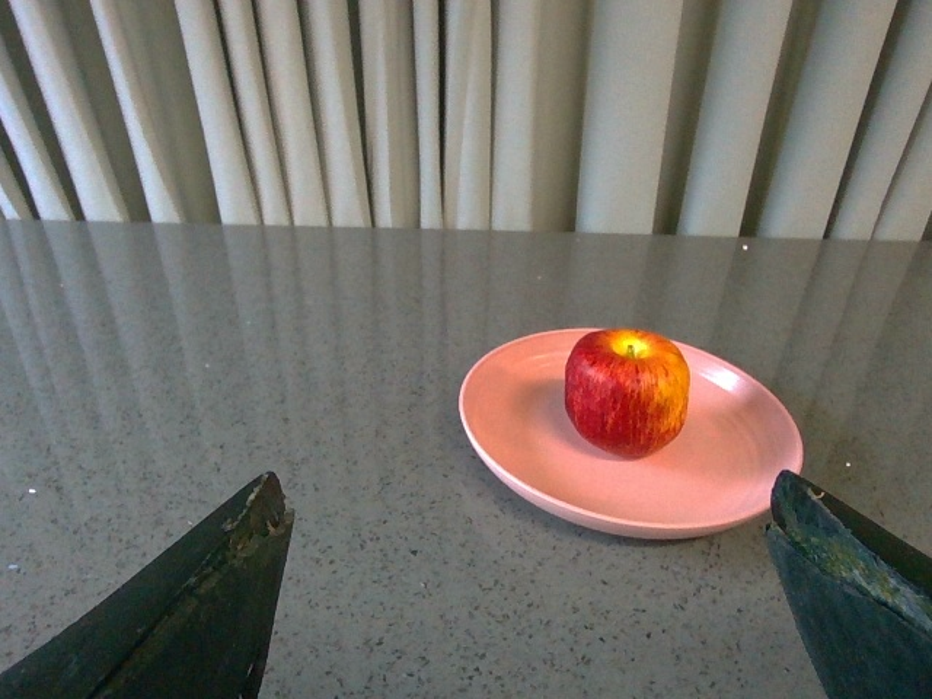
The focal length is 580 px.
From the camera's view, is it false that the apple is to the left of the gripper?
Yes.
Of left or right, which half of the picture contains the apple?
Right.
